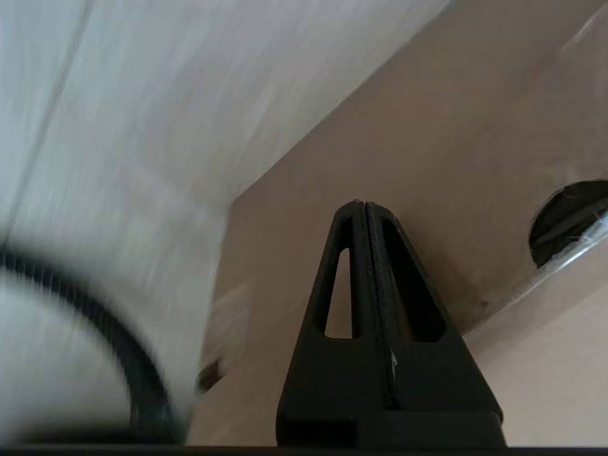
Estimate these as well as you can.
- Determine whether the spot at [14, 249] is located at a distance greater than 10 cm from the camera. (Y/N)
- Y
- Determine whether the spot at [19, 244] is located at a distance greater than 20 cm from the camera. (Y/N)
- Y
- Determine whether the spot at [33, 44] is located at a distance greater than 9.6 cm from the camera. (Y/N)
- Y
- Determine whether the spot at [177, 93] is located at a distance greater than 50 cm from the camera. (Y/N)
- N
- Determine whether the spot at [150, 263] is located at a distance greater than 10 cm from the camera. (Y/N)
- Y
